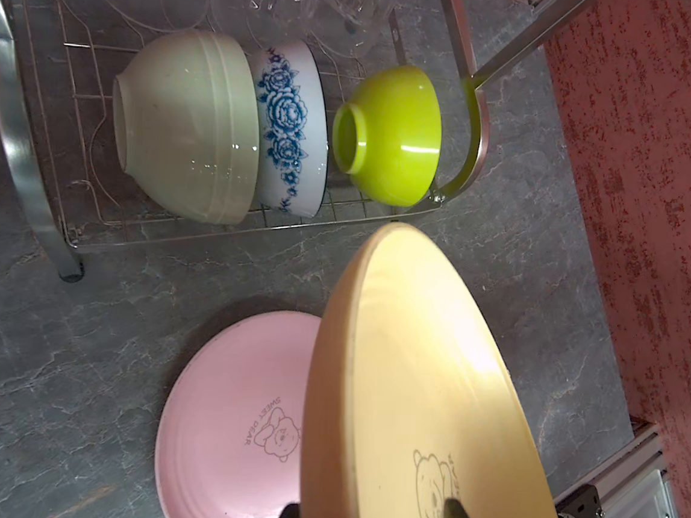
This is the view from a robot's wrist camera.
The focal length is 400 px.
[request] Depth-wise, which is further back, the surface at (640, 275) or the surface at (416, 43)?
[reply] The surface at (640, 275).
[request] Can you tell how far the surface at (346, 396) is from the camera, in cm?
[reply] 8.2 cm.
[request] Looking at this photo, is the surface at (509, 302) farther from the camera than the surface at (132, 318)? Return a boolean.
[reply] True
[request] Pick the farther one: the surface at (138, 419) or the surface at (409, 428).
[reply] The surface at (138, 419).
[request] how far the surface at (640, 275) from the surface at (509, 302)
[cm]
[reply] 29.8 cm.
